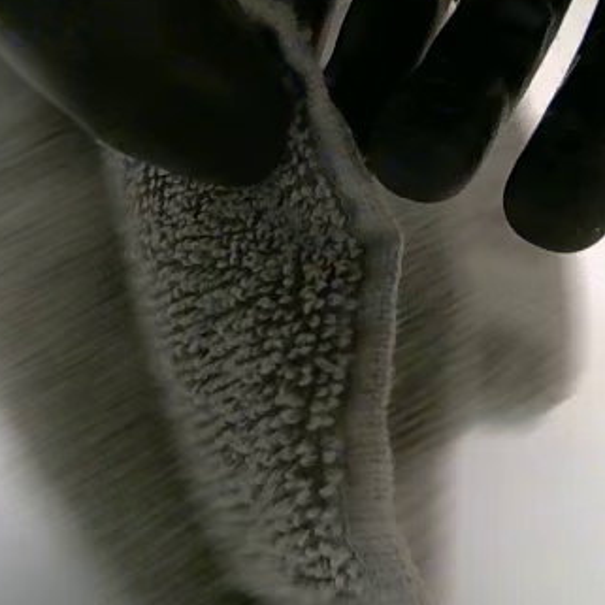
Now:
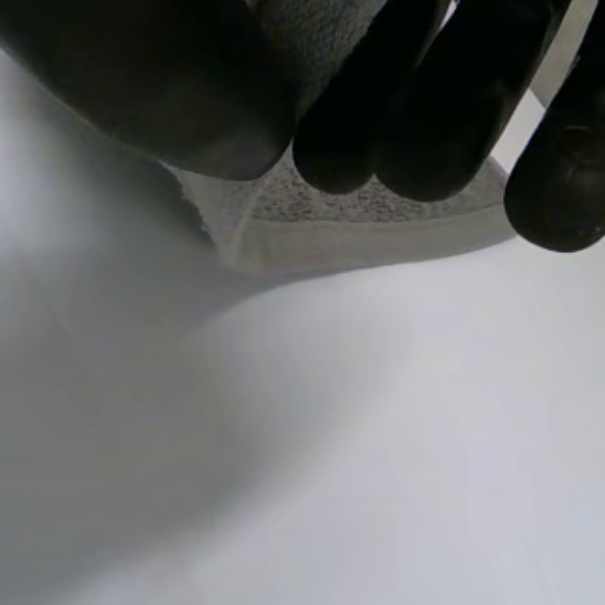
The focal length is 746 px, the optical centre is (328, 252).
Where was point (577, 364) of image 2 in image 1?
out of view
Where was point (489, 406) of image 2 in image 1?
out of view
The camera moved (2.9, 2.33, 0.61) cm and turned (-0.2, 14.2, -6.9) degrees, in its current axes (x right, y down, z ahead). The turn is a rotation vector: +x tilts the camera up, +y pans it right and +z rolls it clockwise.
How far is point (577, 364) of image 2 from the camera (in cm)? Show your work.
Match in image 1: out of view, so can't triangulate
Estimated depth ≈ 39.3 cm
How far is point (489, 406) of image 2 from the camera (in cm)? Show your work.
Match in image 1: out of view, so can't triangulate
Estimated depth ≈ 30.6 cm
